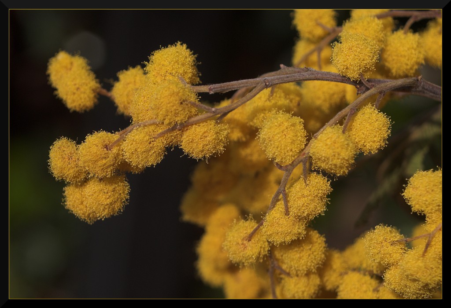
Measured across, the brown twig near (x=290, y=78) comes to 2 millimetres.
The distance from the fluffy yellow flower ball near (x=97, y=197) to the brown twig near (x=290, y=78) is 31 millimetres.
